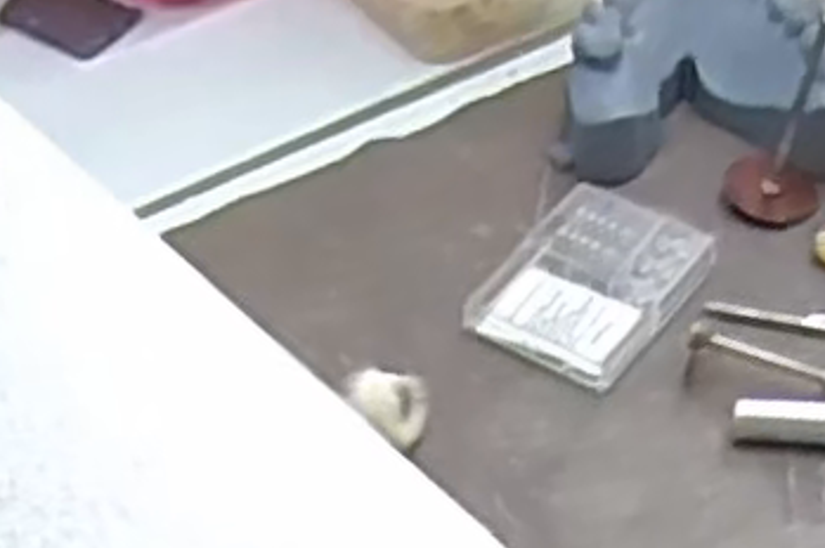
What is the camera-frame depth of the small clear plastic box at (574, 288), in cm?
32.3
